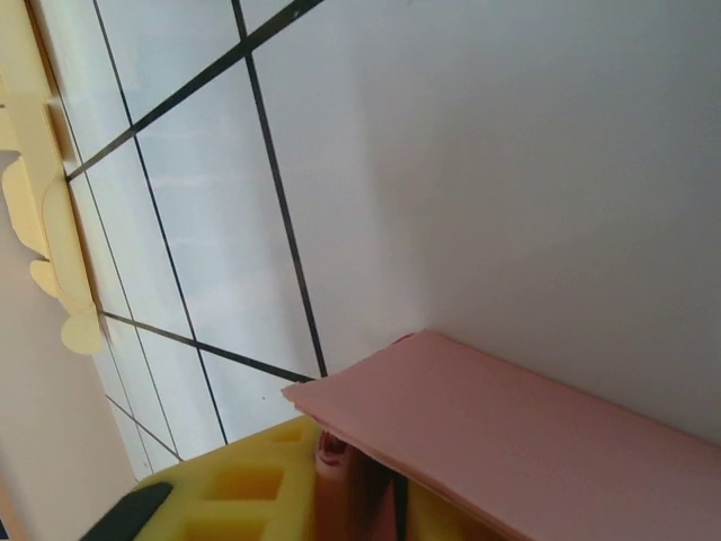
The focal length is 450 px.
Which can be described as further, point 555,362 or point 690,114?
point 555,362

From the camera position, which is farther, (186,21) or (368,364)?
(186,21)

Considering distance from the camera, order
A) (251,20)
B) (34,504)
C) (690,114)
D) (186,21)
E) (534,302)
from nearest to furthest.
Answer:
(690,114) → (534,302) → (251,20) → (186,21) → (34,504)

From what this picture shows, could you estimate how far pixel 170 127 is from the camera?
163 mm

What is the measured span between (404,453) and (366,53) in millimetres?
74

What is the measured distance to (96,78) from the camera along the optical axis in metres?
0.204

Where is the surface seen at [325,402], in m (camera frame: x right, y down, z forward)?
(-0.005, 0.021, 0.071)

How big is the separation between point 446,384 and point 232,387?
0.461 ft

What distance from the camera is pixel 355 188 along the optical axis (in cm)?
10.3

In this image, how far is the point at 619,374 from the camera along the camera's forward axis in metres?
0.071

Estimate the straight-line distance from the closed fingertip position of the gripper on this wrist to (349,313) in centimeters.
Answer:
3.4

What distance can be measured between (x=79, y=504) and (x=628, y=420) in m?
0.574

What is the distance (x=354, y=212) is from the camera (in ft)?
0.346

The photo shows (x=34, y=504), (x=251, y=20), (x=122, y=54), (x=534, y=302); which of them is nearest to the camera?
(x=534, y=302)

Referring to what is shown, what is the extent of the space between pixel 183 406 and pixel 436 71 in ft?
0.798

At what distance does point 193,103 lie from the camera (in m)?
0.146

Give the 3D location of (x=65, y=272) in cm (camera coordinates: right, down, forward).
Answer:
(-21.7, -0.1, 32.8)

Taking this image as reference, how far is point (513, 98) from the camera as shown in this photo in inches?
2.78

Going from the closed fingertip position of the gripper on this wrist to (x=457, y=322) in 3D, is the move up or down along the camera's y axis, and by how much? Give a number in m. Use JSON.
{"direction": "up", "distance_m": 0.024}

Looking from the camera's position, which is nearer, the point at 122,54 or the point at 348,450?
the point at 348,450

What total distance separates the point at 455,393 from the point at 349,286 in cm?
4.8

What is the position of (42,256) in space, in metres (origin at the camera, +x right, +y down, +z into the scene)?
(-0.318, -0.017, 0.444)

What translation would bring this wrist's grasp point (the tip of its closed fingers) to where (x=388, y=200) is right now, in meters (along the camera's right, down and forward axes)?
(0.005, -0.050, 0.003)

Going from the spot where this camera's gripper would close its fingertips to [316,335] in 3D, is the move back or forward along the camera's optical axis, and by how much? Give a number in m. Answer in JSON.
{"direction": "forward", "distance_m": 0.040}

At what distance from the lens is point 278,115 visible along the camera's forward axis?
0.115 m

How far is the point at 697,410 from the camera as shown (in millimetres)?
64

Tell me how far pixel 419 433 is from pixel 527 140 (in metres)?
0.048
